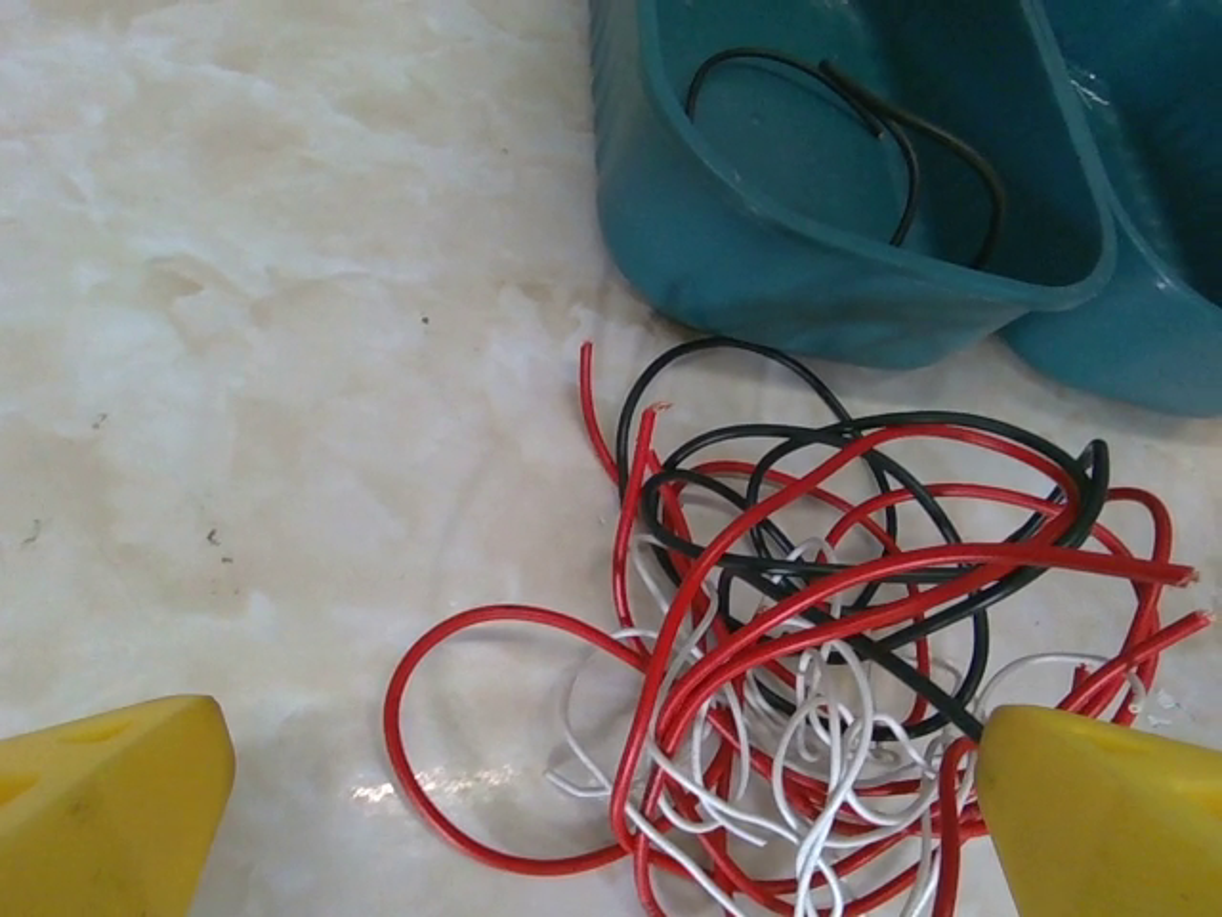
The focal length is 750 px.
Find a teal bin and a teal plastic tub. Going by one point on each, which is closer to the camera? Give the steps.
Teal bin: at (1142, 344), depth ≈ 26.1 cm
Teal plastic tub: at (749, 214), depth ≈ 17.9 cm
Comparison: 17.9 < 26.1
Closer to the camera: teal plastic tub
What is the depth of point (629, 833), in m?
0.160
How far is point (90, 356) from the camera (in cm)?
17.3
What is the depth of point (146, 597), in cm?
15.8
